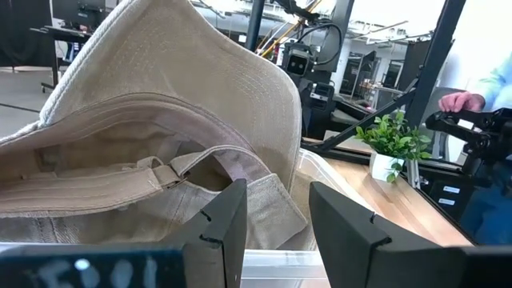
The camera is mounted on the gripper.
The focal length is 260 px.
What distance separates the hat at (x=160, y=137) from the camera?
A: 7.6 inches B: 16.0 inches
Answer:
A: 7.6 inches
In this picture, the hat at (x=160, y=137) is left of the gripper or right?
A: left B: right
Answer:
A: left
